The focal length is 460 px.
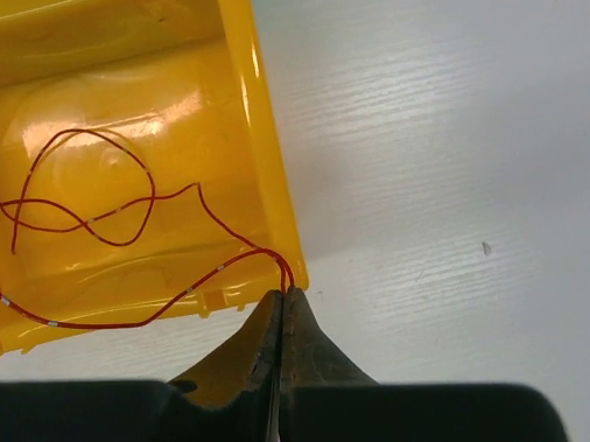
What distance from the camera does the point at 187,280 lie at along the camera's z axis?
0.196 metres

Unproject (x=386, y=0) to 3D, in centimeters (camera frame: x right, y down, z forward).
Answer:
(4.4, -10.7, 22.6)

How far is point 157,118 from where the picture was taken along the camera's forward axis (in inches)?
9.15

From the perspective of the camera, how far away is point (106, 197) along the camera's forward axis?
0.239 m

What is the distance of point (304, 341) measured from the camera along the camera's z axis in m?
0.097

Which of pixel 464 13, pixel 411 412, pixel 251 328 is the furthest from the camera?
pixel 464 13

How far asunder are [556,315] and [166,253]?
21.5 cm

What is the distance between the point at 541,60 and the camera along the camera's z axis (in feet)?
0.751

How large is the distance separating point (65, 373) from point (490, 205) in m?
0.252

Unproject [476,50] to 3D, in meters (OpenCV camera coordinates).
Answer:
(0.090, -0.084, 0.229)

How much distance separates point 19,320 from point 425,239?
196mm

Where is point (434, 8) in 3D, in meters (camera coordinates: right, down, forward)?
(0.068, -0.103, 0.226)

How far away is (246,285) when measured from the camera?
17.9cm

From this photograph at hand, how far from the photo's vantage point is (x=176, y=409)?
0.118ft

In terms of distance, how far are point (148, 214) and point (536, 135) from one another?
20.4cm

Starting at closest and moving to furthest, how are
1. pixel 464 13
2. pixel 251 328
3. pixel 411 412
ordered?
pixel 411 412 → pixel 251 328 → pixel 464 13

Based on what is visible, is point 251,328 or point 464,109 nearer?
point 251,328

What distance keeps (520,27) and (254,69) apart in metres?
0.149

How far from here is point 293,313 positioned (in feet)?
0.386

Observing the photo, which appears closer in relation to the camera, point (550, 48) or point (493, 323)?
point (550, 48)

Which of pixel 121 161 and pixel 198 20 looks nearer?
pixel 198 20

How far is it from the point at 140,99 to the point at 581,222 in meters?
0.237

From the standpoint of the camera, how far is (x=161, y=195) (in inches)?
9.39
